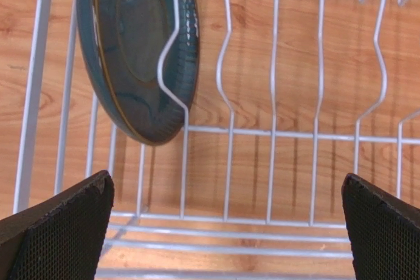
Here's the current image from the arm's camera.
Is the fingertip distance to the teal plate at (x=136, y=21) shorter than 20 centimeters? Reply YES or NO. YES.
